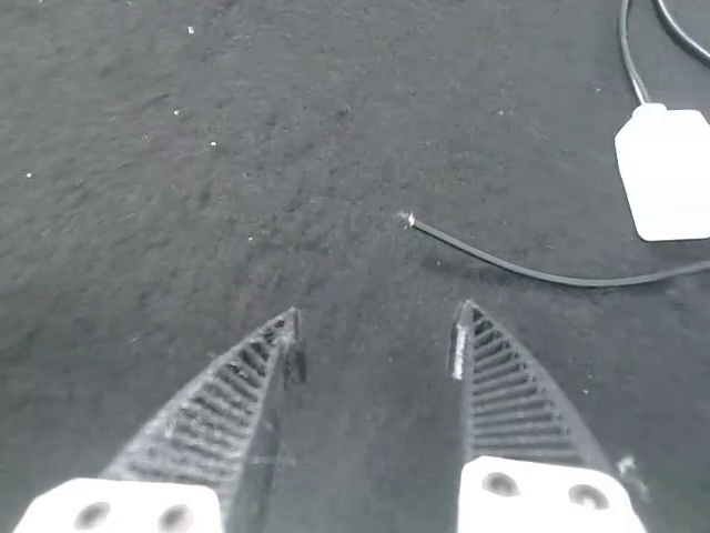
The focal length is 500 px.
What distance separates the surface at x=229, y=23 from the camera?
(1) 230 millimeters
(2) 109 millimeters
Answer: 1
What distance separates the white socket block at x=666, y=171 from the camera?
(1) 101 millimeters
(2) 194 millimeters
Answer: 2
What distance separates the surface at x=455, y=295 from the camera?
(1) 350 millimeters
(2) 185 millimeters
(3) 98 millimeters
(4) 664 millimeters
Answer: 2
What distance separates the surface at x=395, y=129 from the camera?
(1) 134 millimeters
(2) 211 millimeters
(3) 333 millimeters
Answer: 2
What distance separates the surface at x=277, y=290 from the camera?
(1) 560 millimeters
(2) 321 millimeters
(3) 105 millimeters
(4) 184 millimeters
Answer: 4
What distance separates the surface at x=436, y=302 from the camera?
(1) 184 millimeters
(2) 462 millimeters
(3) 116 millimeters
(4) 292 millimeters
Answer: 1
